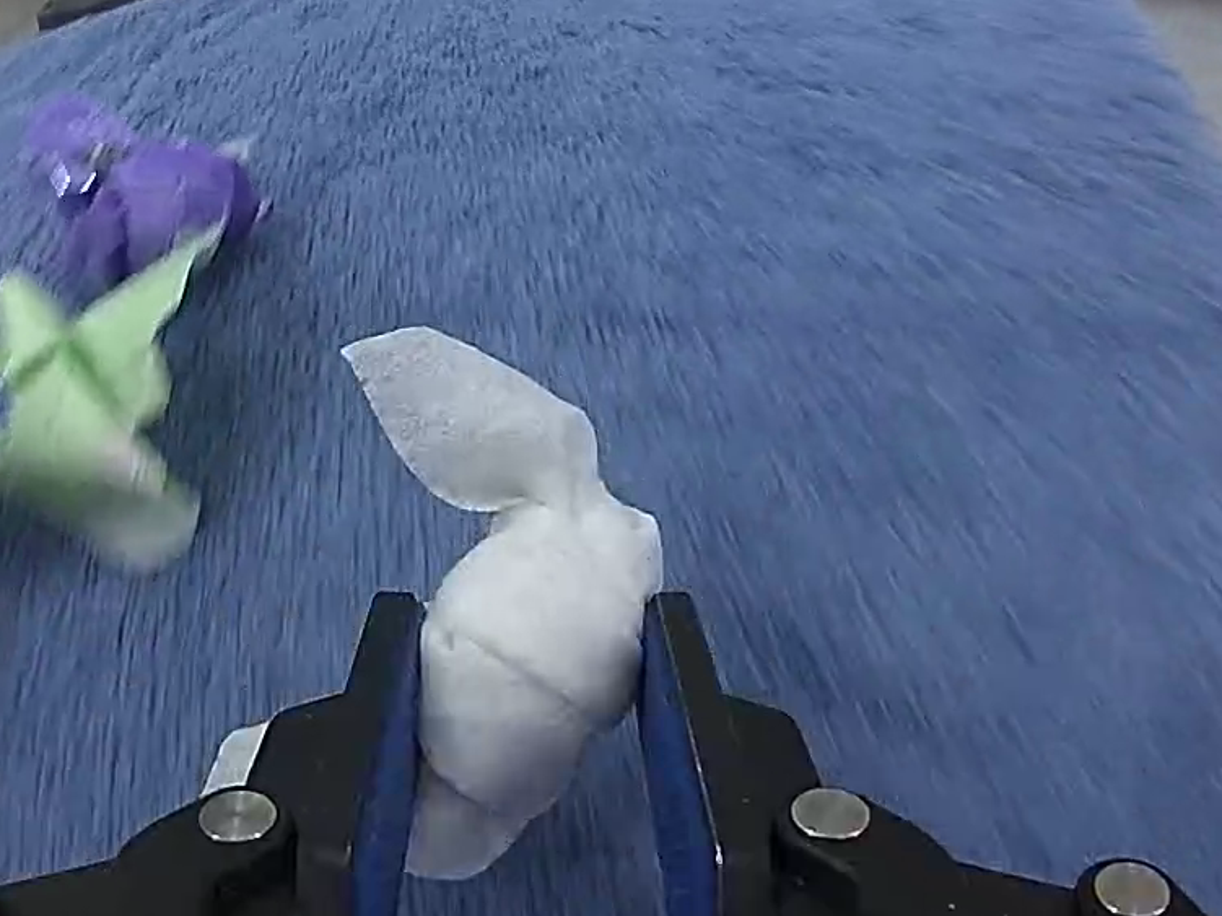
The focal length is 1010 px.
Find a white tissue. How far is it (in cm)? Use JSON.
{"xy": [529, 649], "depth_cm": 11.0}
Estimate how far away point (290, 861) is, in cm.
7.2
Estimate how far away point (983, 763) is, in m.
0.127
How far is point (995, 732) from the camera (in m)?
0.130
